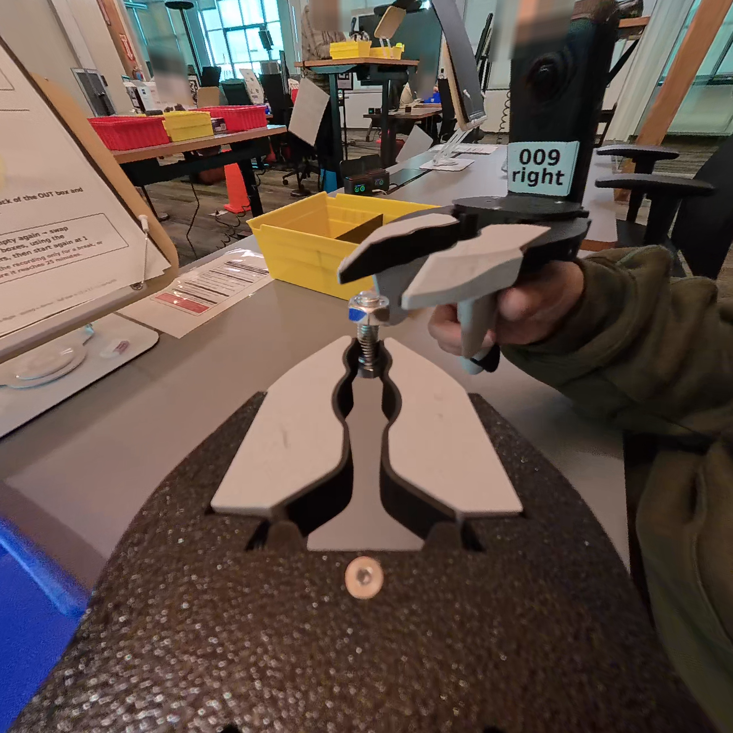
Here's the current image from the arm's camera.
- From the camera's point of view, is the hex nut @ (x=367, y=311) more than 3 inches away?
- yes
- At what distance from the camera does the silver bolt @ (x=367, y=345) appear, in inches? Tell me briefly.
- The camera sees the silver bolt @ (x=367, y=345) at a depth of 5.0 inches.
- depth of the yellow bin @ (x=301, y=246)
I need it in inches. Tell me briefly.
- The yellow bin @ (x=301, y=246) has a depth from the camera of 18.7 inches.
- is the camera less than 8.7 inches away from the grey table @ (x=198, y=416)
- no
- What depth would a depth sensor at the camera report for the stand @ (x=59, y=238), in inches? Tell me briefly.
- In this image, the depth of the stand @ (x=59, y=238) is roughly 12.3 inches.
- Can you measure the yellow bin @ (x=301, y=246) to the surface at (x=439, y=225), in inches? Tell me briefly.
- The estimated distance from the surface at (x=439, y=225) to the yellow bin @ (x=301, y=246) is 14.0 inches.
